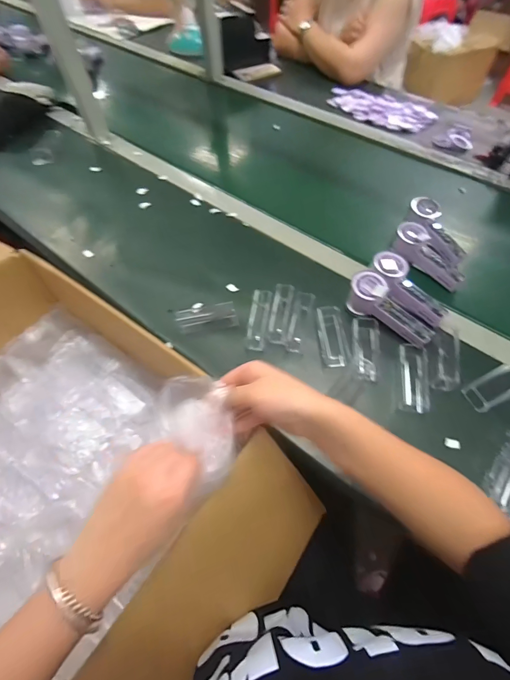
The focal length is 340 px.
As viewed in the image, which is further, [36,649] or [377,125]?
[377,125]

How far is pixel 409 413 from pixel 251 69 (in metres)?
1.159

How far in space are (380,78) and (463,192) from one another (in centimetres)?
74.7

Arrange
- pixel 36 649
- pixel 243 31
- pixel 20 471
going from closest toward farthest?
1. pixel 36 649
2. pixel 20 471
3. pixel 243 31

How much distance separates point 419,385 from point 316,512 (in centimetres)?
23.8

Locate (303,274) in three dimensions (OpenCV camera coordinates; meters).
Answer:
(0.091, -0.121, 0.610)

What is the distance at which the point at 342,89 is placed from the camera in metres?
1.022

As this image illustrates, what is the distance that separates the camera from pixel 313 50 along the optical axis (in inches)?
41.80

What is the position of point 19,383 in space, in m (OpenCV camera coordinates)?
(-0.409, 0.075, 0.605)

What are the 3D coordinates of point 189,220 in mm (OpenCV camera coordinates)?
(-136, -251, 709)

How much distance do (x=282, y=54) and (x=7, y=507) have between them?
148.8cm

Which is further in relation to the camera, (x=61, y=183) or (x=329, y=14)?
(x=329, y=14)

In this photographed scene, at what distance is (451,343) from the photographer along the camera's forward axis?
0.490 m

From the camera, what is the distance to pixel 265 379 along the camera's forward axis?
345 millimetres

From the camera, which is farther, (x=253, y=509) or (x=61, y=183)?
(x=61, y=183)

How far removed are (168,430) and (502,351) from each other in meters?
0.523

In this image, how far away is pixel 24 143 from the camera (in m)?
0.902

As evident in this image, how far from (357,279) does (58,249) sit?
1.908 feet

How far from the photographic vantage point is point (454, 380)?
1.546ft

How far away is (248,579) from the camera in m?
0.407

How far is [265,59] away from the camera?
1.105 m

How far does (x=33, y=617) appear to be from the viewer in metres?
0.267

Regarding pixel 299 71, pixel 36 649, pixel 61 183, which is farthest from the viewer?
pixel 299 71
